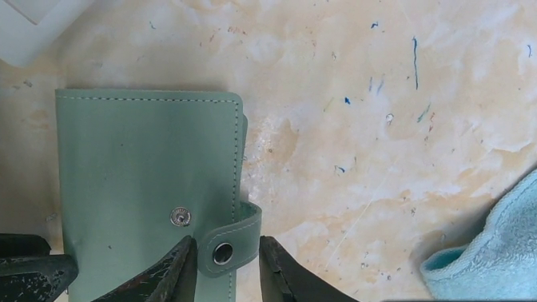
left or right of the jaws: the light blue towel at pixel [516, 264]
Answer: Right
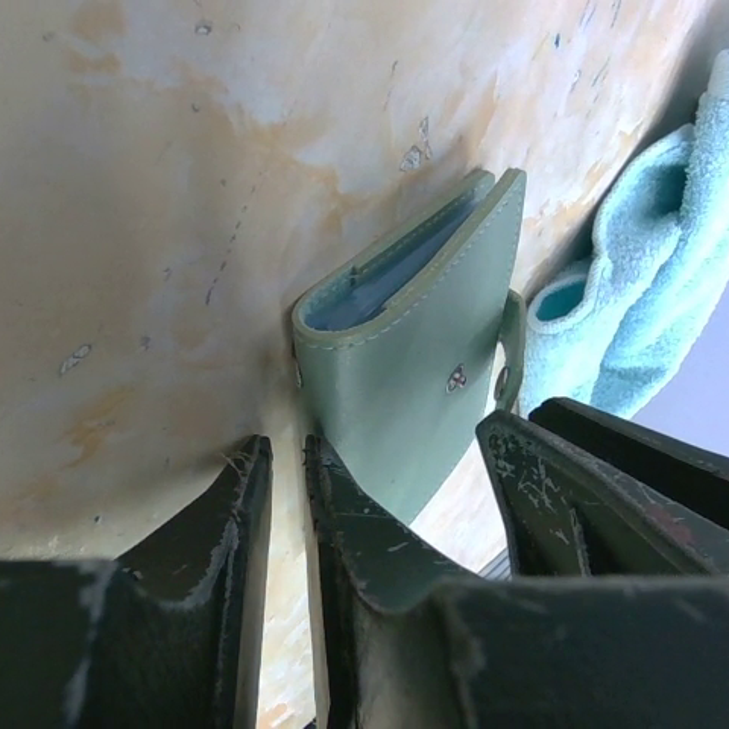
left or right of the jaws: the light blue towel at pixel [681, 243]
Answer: Right
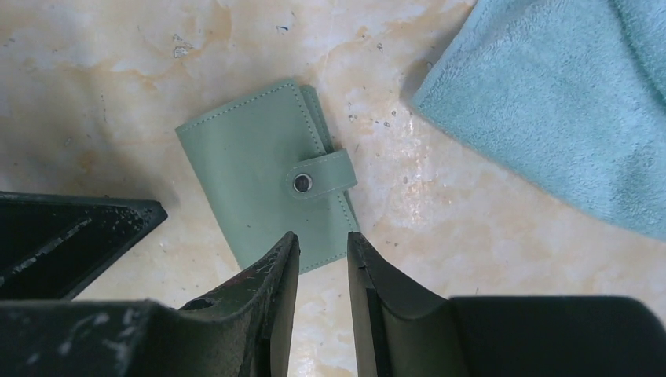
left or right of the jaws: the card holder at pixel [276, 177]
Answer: Left
